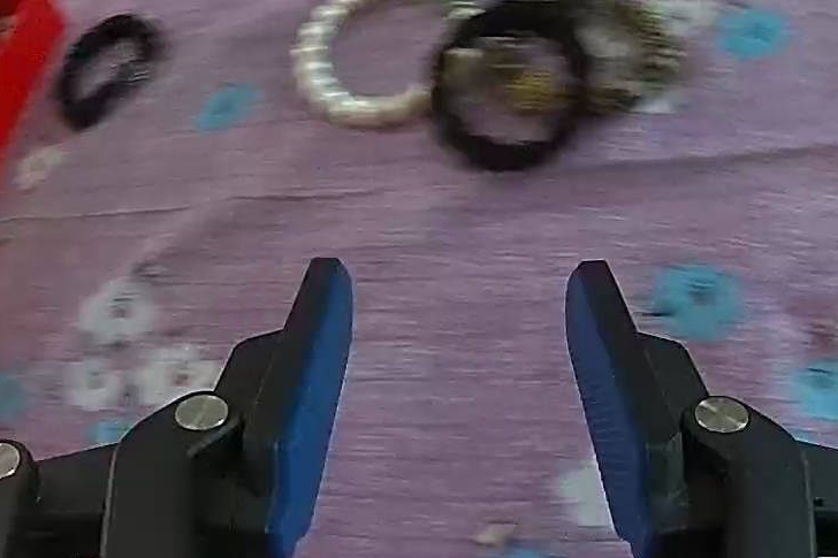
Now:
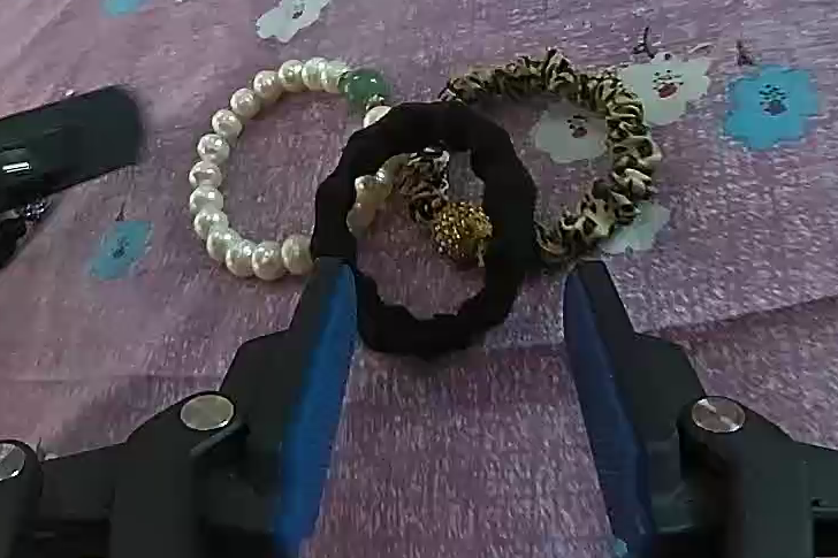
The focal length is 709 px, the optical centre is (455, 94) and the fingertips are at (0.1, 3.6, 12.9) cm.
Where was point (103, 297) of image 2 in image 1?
[205, 144]
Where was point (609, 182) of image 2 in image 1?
[640, 69]
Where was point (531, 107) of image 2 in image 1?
[583, 19]
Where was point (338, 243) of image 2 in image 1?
[432, 102]
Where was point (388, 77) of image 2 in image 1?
out of view
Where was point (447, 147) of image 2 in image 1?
[525, 38]
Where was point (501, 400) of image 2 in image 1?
[563, 203]
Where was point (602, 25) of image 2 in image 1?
out of view
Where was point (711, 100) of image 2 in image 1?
[713, 26]
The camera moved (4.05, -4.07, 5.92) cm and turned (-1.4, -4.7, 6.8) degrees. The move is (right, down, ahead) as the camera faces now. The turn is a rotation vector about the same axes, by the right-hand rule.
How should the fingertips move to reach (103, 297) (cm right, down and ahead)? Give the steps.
Same point in image 1: (205, 144)
Lens distortion: too large to triangulate
Estimated depth ≈ 18.8 cm
Right of the camera ≈ -10.6 cm
Down from the camera ≈ 6.1 cm
From the fingertips = (right, down, depth) − fingertips = (-10.6, 6.1, 18.8) − (0.1, 3.6, 12.9) = (-10.7, 2.5, 5.9) cm
Would closing now pinch that exact spot? no
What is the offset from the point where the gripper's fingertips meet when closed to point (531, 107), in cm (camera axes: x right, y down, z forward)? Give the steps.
Same point in image 1: (583, 19)
Lens distortion: small
Corrected for the turn = (583, 19) rotated by (1.4, 4.7, -6.8) degrees = (633, -18)
Shift in y = -18 − 107 = -125 px
Pixels from centre = -18 − 94 = -112 px
Depth = (focal length × move down − pixels from centre × move ahead) ÷ shift = (709 × (-4.07) − (-112) × 5.92) ÷ (-125) = (-2885.63 − (-663.04)) ÷ (-125) = -2222.59 ÷ (-125) = 17.8 cm
Right of the camera = (x − centre x) × depth ÷ focal length = (531 − 455) × 17.8 ÷ 709 = 1.9 cm
Down from the camera = (y − centre y) × depth ÷ focal length = (107 − 94) × 17.8 ÷ 709 = 0.3 cm
From the fingertips = (right, down, depth) − fingertips = (1.9, 0.3, 17.8) − (0.1, 3.6, 12.9) = (1.8, -3.3, 4.9) cm
Would closing now pinch that exact spot? no
